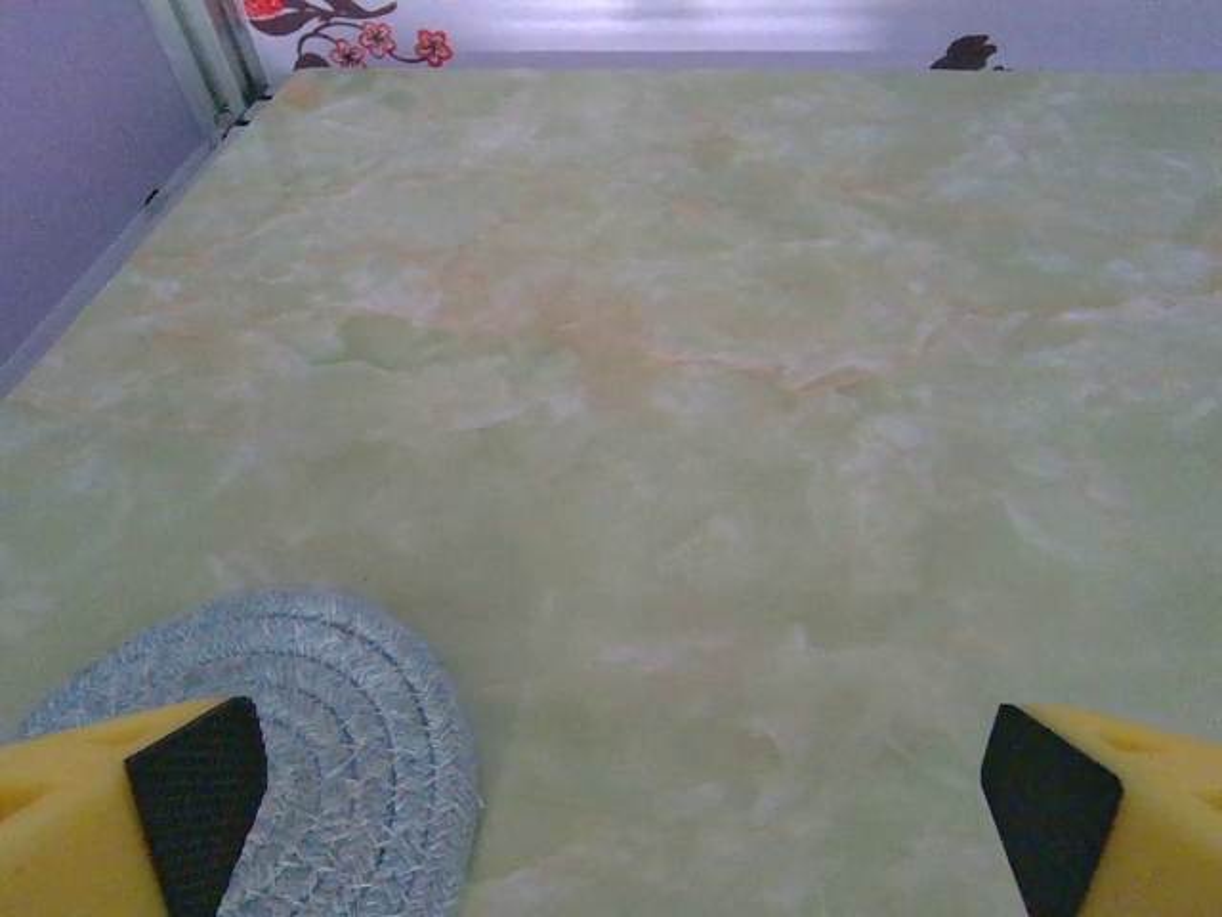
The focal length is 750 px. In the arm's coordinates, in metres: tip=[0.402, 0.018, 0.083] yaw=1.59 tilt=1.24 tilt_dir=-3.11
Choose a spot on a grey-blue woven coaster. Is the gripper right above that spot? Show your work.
Grey-blue woven coaster: at (316, 707)
Going straight down, the gripper lands at: (632, 846)
Gap right in the image ≈ -0.070 m
Gap up in the image ≈ 0.027 m
Image right, in the arm's axes = (cos(yaw), sin(yaw)) = (cos(1.59), sin(1.59)) = (-0.019, 1.000)
Image up, in the arm's axes = (-sin(yaw), cos(yaw)) = (-1.000, -0.019)
Move = gap right × image right + gap up × image up = -0.070 × (-0.019, 1.000) + 0.027 × (-1.000, -0.019) = (-0.026, -0.071) m
Goal = tip + move = (0.402, 0.018) + (-0.026, -0.071) = (0.376, -0.053) m
Distance to move = √((-0.026)² + (-0.071)²) = 0.076 m
Lined up (within 0.02 m)? 0.076 ≥ 0.02, so no
